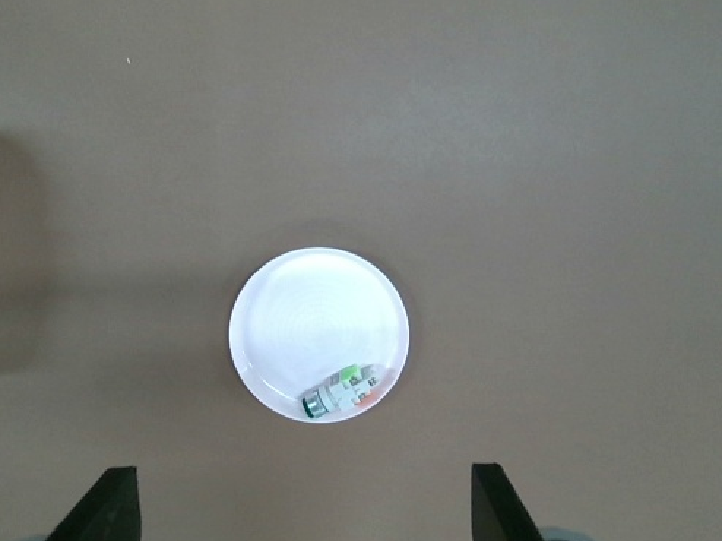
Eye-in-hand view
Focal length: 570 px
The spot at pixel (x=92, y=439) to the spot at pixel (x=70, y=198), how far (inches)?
Looks like 10.3 inches.
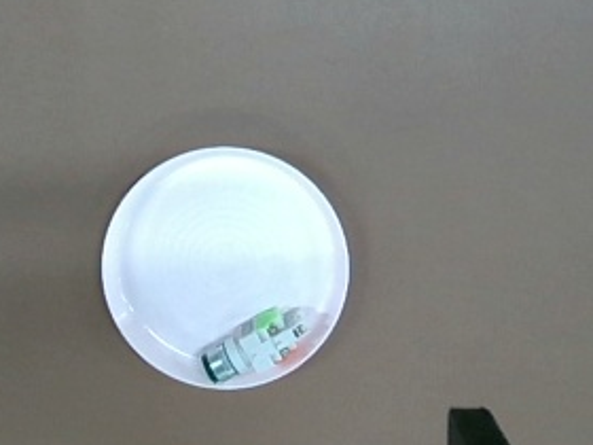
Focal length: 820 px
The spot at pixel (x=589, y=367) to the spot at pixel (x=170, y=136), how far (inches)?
Looks like 14.6 inches.
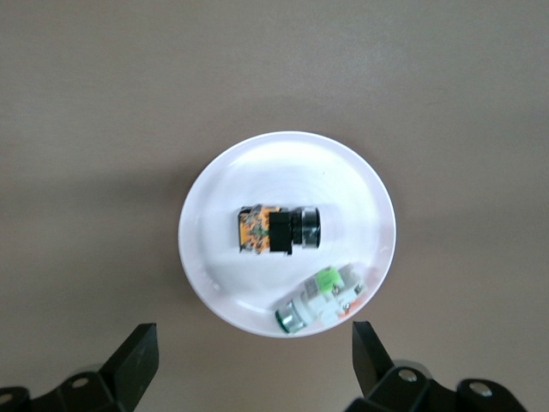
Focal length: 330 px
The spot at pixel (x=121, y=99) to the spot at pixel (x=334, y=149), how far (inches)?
Looks like 7.0 inches.
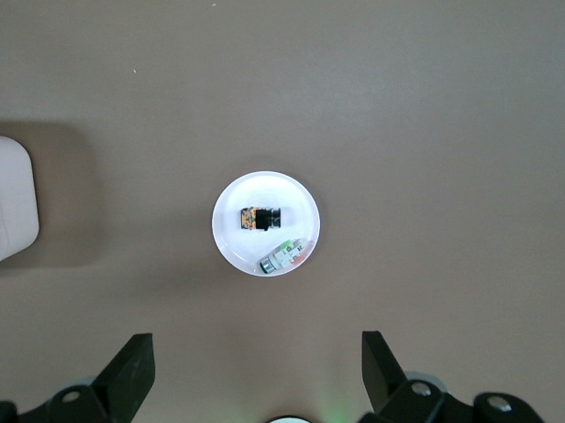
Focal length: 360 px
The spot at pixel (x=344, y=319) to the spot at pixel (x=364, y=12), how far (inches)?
Looks like 20.8 inches.
